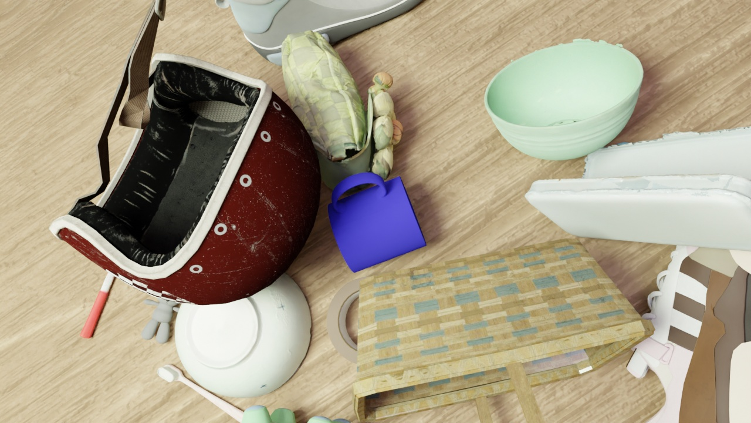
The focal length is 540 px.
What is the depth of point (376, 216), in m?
0.531
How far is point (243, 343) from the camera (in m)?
0.553
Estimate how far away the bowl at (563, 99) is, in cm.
56.1
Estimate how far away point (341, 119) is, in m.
0.545
